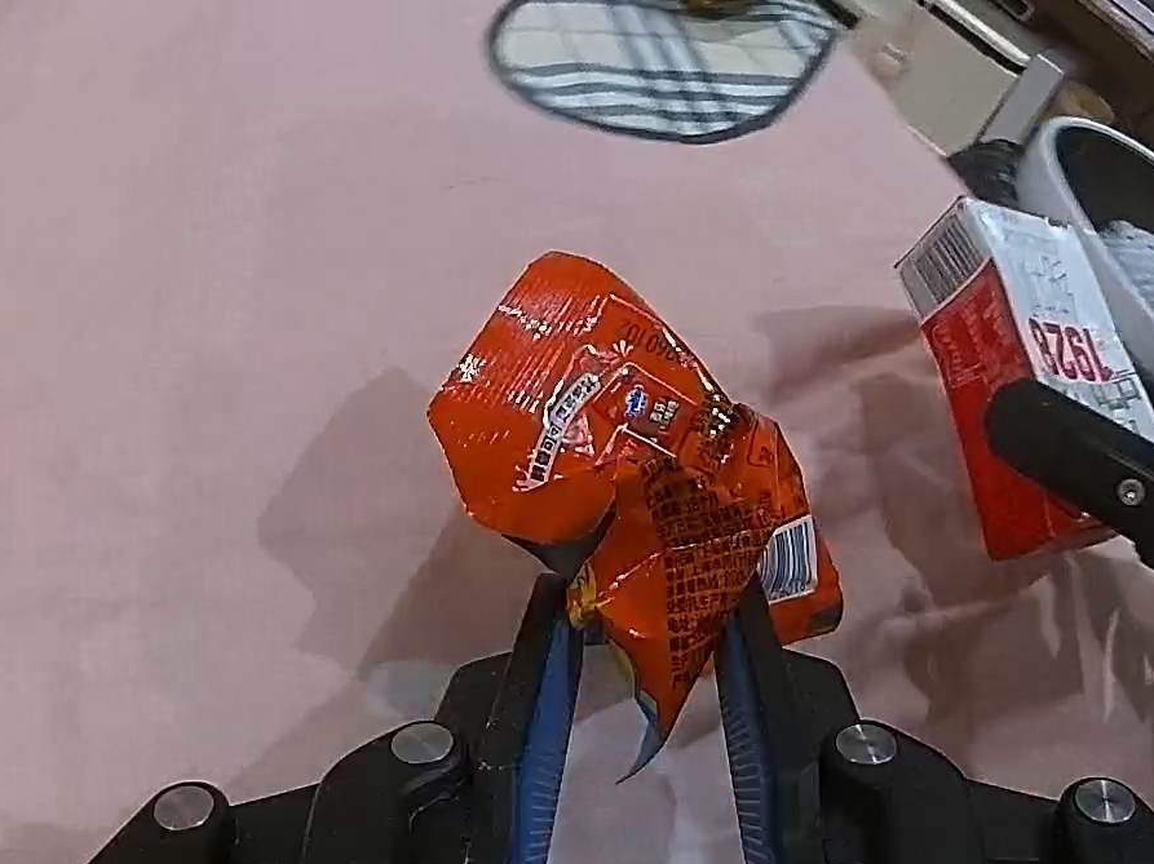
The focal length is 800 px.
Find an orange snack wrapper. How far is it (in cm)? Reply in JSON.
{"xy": [627, 451], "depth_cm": 11.5}
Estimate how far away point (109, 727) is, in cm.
10.8
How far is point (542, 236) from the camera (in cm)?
20.7
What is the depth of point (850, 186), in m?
0.264
